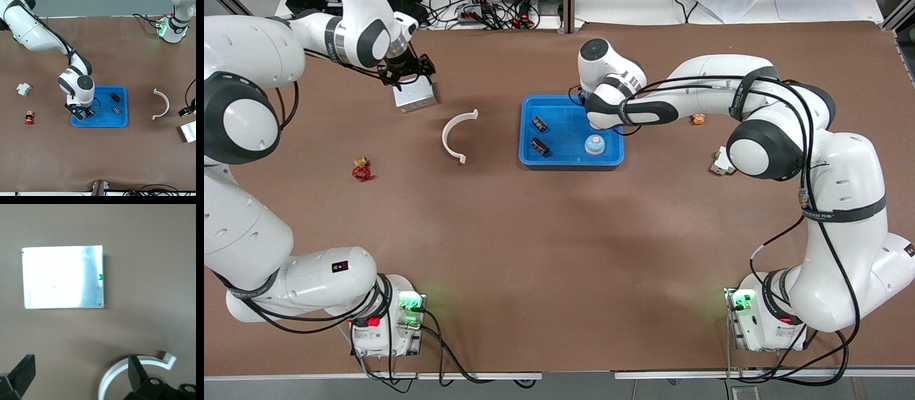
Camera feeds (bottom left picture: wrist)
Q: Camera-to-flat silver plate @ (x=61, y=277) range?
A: ~25.1 cm
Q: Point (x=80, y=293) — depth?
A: ~25.3 cm
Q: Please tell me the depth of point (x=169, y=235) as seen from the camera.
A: ~28.7 cm
